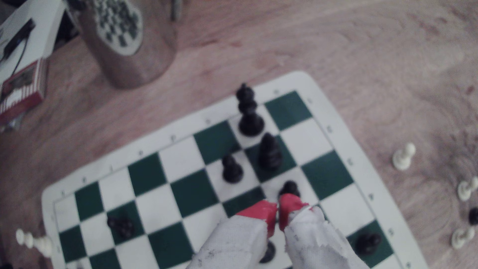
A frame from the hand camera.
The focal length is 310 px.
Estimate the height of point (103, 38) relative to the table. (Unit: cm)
8.7 centimetres

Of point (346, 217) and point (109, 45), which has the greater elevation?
Point (109, 45)

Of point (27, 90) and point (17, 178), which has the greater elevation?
Point (27, 90)

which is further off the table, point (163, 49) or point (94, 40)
Point (94, 40)

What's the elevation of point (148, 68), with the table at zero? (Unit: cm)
2.1 centimetres

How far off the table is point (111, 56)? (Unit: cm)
5.8 centimetres

